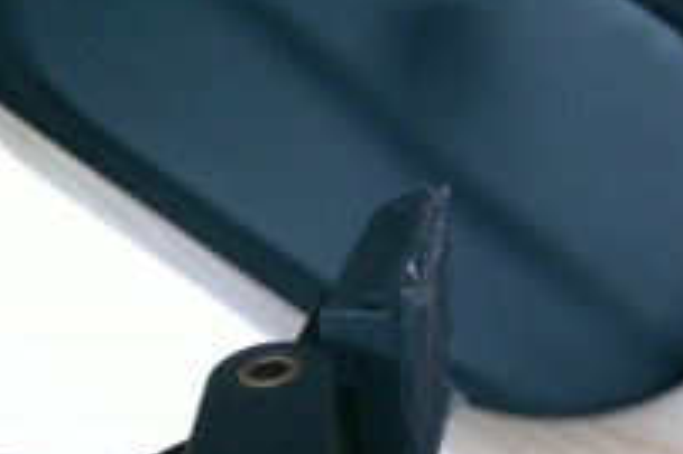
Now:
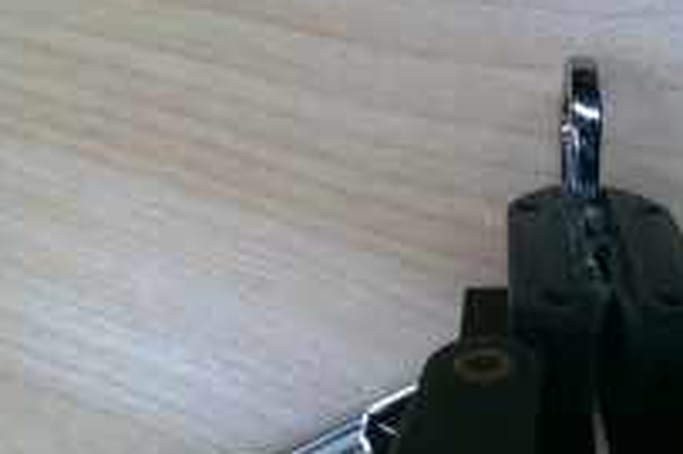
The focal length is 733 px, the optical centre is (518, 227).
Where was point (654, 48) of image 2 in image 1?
out of view
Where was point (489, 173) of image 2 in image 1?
out of view
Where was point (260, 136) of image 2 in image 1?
out of view
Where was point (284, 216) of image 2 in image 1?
out of view
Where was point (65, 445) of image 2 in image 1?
out of view
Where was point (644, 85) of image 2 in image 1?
out of view
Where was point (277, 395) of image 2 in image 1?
out of view
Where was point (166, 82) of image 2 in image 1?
out of view
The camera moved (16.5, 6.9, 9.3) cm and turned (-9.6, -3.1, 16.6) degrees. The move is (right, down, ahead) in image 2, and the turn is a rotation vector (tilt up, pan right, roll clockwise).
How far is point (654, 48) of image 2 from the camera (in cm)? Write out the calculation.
In image 1: out of view, so can't triangulate
Depth by eye ≈ 11.9 cm
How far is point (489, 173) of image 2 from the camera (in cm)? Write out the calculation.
In image 1: out of view, so can't triangulate
Depth by eye ≈ 12.0 cm
